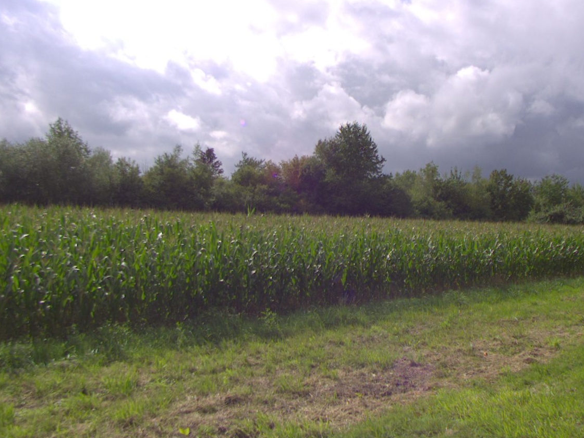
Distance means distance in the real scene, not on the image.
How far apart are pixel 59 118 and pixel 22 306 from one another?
186 feet

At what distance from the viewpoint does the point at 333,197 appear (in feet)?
208

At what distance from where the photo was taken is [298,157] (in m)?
69.7

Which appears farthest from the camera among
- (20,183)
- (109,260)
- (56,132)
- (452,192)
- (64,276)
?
(452,192)

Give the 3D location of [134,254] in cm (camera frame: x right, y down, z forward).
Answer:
(-270, 59, 894)

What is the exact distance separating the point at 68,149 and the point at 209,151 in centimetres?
2234

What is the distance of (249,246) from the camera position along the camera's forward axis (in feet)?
37.1

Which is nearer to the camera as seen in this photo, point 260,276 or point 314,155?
point 260,276

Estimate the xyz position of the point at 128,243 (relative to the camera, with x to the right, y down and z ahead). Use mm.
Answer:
(-2729, 402, 8726)

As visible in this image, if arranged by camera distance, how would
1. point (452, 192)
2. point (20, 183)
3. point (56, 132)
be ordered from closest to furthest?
point (20, 183), point (56, 132), point (452, 192)

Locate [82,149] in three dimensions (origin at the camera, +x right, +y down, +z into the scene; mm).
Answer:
(-24029, -7703, 60171)

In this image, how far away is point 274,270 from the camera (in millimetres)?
10520

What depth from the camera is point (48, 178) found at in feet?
176

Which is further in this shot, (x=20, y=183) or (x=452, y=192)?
(x=452, y=192)

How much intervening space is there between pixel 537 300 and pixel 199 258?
26.3 feet

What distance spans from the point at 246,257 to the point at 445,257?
6366 mm

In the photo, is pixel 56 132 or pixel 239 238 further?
pixel 56 132

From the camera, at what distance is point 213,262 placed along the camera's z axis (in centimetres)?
937

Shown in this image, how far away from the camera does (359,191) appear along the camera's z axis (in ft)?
204

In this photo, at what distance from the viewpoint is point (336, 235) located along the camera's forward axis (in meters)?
11.4

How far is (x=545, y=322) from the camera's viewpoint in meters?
9.41

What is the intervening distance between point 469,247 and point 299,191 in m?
51.2

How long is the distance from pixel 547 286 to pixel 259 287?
875 cm
